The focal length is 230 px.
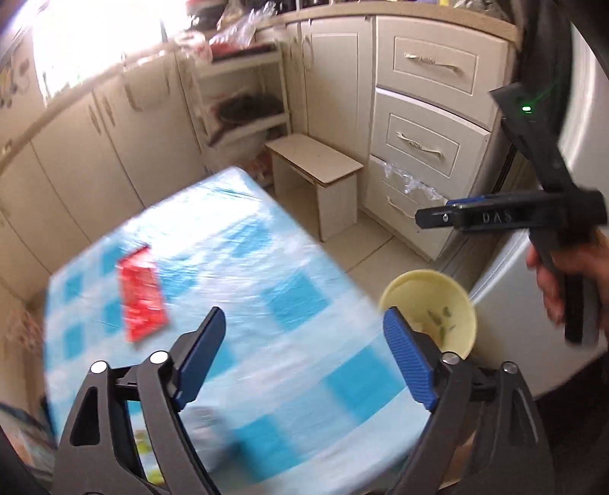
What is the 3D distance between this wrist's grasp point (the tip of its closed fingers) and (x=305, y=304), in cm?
10.5

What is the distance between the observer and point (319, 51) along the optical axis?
0.563 m

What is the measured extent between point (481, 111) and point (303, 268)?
48.0 centimetres

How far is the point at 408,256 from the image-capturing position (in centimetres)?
78.6

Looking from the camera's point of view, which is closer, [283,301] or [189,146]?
[283,301]

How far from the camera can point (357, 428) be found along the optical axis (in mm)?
147

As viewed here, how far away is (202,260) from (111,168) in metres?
0.897

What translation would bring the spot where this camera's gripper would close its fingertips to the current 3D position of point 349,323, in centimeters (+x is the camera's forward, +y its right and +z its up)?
(8.3, 4.5, -3.8)

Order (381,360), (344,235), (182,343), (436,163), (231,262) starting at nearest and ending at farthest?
(182,343), (381,360), (231,262), (436,163), (344,235)

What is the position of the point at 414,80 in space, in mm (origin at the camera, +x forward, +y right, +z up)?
(403, 262, 394)

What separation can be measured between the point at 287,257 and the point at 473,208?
0.667ft

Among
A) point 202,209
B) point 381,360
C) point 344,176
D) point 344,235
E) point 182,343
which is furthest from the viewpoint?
point 344,235

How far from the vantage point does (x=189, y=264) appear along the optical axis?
27.8cm

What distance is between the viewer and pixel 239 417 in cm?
16.1

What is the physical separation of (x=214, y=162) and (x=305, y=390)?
0.922 metres

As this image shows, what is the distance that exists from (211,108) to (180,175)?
35.8 cm

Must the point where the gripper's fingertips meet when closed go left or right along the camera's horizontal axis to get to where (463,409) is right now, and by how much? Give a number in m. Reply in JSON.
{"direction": "right", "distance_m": 0.047}

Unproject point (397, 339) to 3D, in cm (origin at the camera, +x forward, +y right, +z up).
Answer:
(9.3, 4.2, -4.1)

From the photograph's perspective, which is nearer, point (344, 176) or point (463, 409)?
point (463, 409)

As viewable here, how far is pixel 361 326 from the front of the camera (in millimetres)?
210

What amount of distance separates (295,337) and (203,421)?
0.125 meters

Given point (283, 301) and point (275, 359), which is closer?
point (275, 359)

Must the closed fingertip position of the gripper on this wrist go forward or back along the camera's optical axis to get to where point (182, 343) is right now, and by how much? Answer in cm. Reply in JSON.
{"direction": "back", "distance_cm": 5.3}

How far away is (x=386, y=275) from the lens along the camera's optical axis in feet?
2.444

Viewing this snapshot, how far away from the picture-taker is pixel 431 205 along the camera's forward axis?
1.866 ft

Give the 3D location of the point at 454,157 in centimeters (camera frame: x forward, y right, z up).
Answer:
(43.7, 35.6, 21.3)

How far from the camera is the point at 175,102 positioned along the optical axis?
2.393ft
